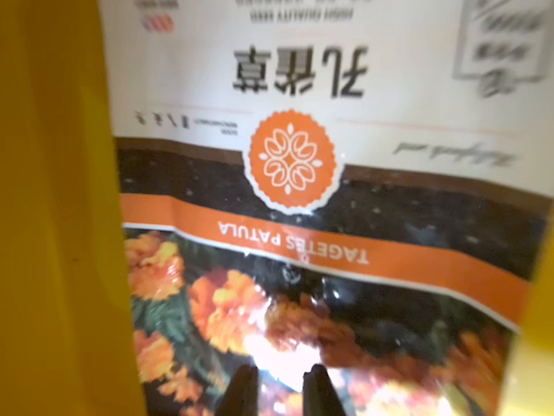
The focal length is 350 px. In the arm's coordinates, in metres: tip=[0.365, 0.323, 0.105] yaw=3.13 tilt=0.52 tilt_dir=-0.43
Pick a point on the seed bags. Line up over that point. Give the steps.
Seed bags: at (331, 139)
Spot straight below the gripper: (272, 382)
Gap right in the image: about 0.009 m
Gap up in the image: about 0.060 m
Image right, in the arm's axes = (cos(yaw), sin(yaw)) = (cos(3.13), sin(3.13)) = (-1.000, 0.012)
Image up, in the arm's axes = (-sin(yaw), cos(yaw)) = (-0.012, -1.000)
Move = gap right * image right + gap up * image up = 0.009 * (-1.000, 0.012) + 0.060 * (-0.012, -1.000) = (-0.010, -0.060) m
Goal = tip + move = (0.365, 0.323) + (-0.010, -0.060) = (0.355, 0.263) m
Distance to move = sqrt((-0.010)^2 + (-0.060)^2) = 0.061 m
Lined up before moving (within 0.02 m)? 0.061 >= 0.02, so no
